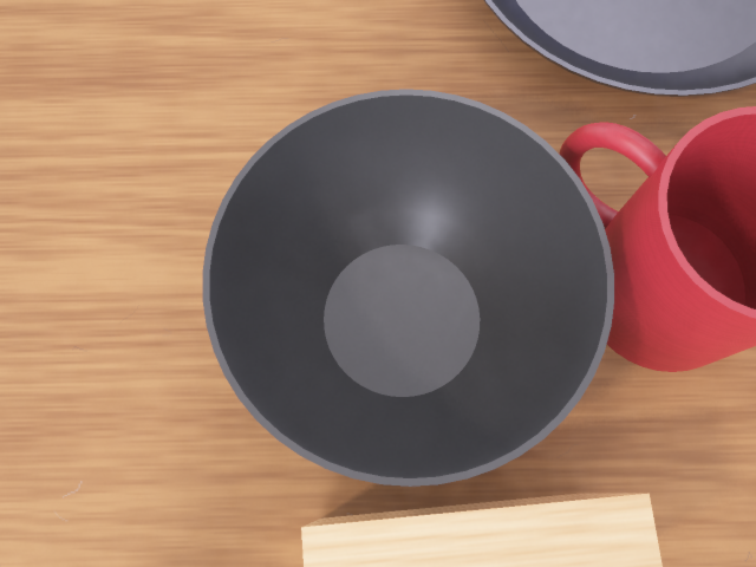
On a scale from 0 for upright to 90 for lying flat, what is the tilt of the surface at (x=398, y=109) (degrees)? 3
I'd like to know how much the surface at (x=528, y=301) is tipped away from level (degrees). 49
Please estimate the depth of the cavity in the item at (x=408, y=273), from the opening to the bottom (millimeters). 78
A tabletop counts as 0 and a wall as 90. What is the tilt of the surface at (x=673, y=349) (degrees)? 90
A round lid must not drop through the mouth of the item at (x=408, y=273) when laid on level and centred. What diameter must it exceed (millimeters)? 151
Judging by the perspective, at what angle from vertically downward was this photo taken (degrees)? 15
